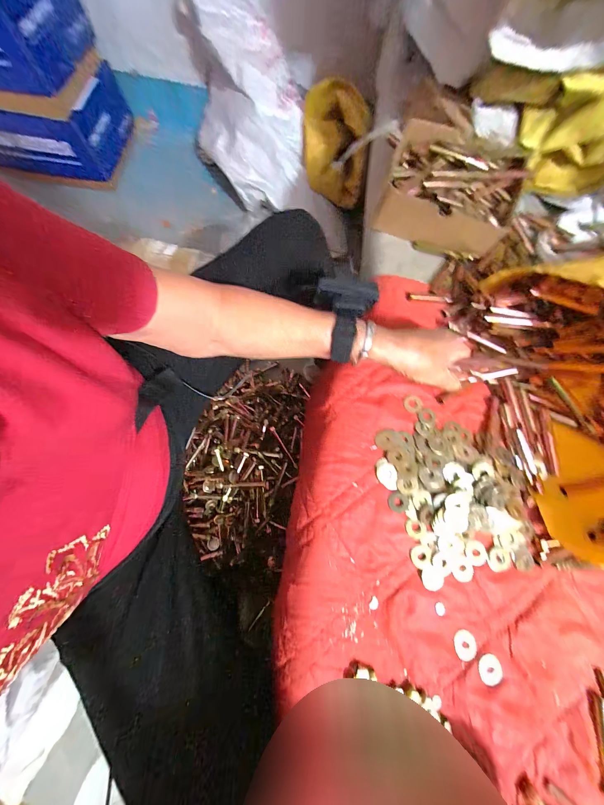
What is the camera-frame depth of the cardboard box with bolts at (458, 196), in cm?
40.1
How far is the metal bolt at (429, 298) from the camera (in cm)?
38.5
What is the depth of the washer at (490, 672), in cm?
28.5
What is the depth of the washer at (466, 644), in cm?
29.5
